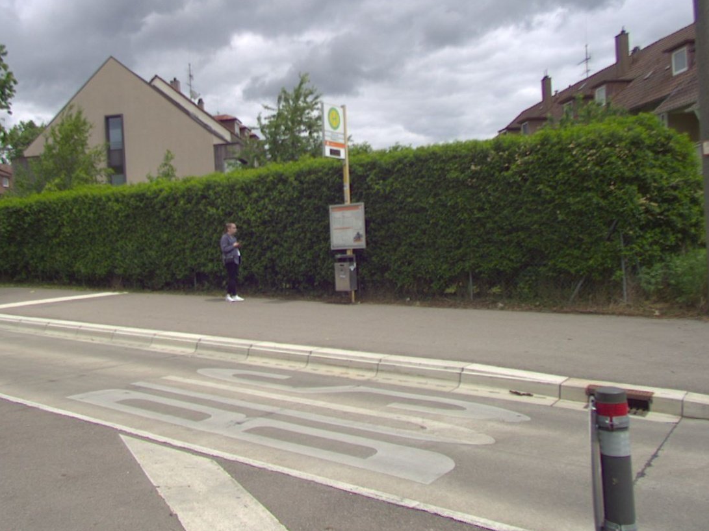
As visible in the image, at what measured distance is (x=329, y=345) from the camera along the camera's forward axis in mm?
8590

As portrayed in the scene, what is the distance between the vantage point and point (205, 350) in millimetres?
9069

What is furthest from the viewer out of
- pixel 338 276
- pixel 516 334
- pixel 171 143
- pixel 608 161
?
pixel 171 143

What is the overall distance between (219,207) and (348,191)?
151 inches

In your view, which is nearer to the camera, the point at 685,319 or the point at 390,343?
the point at 390,343

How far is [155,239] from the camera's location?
16797 millimetres

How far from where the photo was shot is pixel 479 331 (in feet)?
31.8

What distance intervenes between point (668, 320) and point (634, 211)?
1.78 meters

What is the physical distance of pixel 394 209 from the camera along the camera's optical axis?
1299cm

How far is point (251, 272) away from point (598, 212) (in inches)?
298

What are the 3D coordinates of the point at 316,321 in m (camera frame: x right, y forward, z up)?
(-0.65, 10.93, -0.92)

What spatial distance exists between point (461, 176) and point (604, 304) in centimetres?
316

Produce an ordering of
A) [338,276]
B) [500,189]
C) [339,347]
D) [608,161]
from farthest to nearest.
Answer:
1. [338,276]
2. [500,189]
3. [608,161]
4. [339,347]

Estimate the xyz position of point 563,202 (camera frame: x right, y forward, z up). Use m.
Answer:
(3.40, 11.38, 1.03)

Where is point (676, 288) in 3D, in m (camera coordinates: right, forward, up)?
(5.01, 11.11, -0.34)

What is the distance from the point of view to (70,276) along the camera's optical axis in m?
19.3

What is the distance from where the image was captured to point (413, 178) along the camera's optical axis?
41.7 feet

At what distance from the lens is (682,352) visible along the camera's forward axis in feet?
26.0

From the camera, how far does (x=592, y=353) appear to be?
310 inches

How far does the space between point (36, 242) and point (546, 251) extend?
16.1m

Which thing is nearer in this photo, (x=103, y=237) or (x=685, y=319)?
(x=685, y=319)

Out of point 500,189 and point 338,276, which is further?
point 338,276

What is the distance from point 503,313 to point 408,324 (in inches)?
71.5
